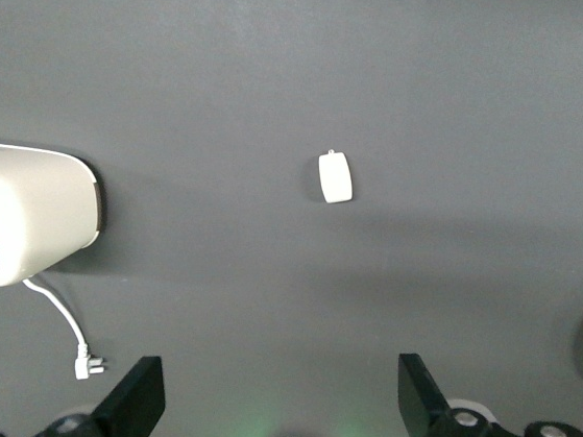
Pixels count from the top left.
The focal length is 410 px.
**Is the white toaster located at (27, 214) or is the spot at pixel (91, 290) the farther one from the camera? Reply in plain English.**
The more distant is the spot at pixel (91, 290).

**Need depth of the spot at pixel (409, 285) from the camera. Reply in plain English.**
Looks like 571 millimetres.

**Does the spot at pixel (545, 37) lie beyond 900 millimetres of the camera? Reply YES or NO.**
NO

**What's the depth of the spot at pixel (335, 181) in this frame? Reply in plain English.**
The spot at pixel (335, 181) sits about 505 millimetres away.

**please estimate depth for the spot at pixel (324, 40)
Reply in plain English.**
Roughly 496 millimetres.

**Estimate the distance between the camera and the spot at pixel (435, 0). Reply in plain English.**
I'd say 471 millimetres.

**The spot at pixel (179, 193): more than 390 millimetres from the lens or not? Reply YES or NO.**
YES

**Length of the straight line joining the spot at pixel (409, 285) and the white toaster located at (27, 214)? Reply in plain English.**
Around 478 millimetres.

